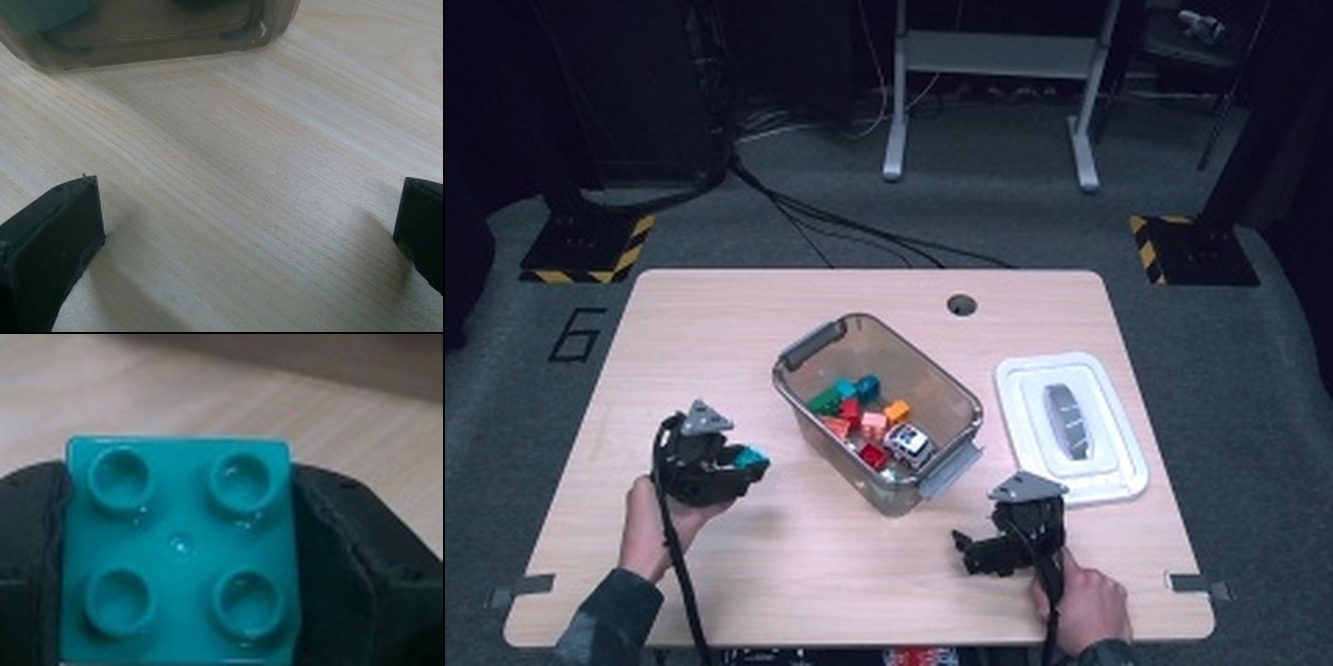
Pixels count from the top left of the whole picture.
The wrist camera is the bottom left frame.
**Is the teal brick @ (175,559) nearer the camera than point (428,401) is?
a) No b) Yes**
b)

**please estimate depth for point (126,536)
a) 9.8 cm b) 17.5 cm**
a)

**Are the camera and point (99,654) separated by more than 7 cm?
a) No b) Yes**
b)

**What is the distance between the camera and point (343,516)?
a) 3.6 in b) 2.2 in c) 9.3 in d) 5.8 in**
a)

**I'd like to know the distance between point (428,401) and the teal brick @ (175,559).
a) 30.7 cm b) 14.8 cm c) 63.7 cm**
b)

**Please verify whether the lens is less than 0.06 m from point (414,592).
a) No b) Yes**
a)

